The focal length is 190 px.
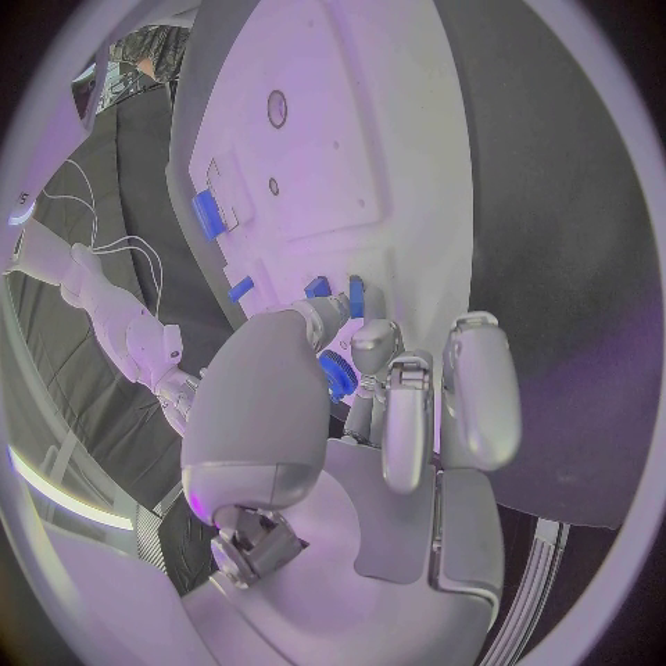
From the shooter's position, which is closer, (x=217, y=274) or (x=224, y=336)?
(x=217, y=274)

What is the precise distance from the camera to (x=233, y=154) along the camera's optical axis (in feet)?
0.479

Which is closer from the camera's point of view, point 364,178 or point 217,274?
point 364,178

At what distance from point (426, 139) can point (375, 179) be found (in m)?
0.033

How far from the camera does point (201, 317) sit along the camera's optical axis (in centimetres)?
101.5

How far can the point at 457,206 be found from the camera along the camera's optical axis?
0.075m

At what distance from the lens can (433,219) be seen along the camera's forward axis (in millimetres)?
87

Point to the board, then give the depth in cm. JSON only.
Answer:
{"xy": [347, 125], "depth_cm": 7.8}

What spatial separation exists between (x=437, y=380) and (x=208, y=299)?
1.262 meters

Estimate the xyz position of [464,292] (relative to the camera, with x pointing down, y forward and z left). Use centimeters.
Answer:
(-2.0, 9.6, -7.6)

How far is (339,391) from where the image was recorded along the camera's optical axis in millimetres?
244

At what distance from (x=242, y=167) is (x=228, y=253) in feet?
0.589

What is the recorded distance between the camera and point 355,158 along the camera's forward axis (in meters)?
0.087

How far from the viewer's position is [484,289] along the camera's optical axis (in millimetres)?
90

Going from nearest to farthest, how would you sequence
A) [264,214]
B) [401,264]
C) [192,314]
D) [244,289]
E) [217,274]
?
[401,264], [264,214], [244,289], [217,274], [192,314]

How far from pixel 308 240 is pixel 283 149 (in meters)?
0.065

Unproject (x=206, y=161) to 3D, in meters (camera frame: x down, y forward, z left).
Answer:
(-0.199, 0.189, 0.187)

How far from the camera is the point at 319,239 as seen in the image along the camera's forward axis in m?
0.147
